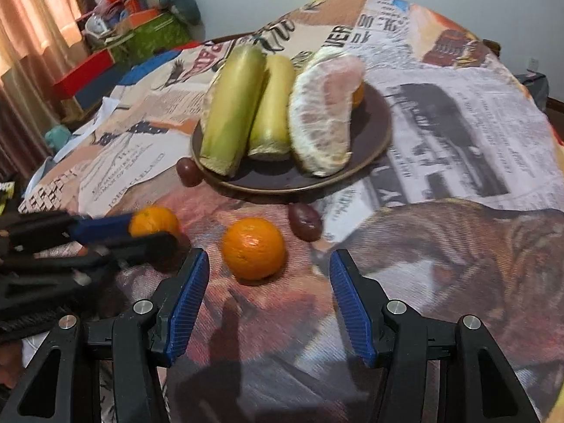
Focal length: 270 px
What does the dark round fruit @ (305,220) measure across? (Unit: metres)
About 0.021 metres
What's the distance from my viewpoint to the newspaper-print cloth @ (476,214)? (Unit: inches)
About 5.9 inches
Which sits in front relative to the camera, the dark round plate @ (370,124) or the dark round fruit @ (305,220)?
The dark round fruit
